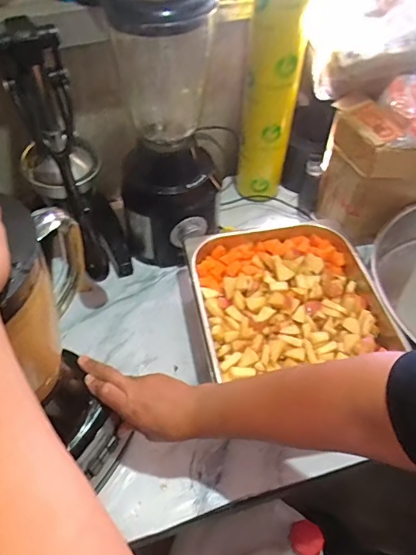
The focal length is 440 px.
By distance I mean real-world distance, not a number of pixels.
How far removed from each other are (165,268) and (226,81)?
33.6 cm

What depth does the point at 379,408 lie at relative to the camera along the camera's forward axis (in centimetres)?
33.4

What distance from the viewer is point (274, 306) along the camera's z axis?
65.6cm

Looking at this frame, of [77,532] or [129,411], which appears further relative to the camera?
[129,411]

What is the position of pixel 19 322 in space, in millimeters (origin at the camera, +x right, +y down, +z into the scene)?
(-151, 36, 343)

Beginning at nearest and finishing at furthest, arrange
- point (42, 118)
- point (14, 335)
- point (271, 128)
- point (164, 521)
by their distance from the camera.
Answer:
point (14, 335) → point (164, 521) → point (42, 118) → point (271, 128)

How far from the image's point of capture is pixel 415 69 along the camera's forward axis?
679mm

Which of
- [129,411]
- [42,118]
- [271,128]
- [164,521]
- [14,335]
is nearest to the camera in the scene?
[14,335]

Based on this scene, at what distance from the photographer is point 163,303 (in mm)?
740

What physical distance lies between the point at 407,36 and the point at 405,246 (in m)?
0.334

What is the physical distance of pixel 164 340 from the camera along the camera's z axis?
0.699 metres

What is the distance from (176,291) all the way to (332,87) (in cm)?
40.9

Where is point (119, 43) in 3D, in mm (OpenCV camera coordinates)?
(-108, -285, 530)

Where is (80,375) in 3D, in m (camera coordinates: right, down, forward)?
(-0.150, 0.115, 0.508)

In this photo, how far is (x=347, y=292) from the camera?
2.232 ft

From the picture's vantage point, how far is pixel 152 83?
1.803 ft

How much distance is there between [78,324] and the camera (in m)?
0.705

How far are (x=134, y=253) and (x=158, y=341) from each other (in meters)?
0.184

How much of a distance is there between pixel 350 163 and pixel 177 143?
28.0 centimetres

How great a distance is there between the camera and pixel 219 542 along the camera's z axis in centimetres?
85.5

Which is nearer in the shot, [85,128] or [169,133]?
[169,133]

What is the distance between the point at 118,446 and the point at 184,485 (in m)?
0.104
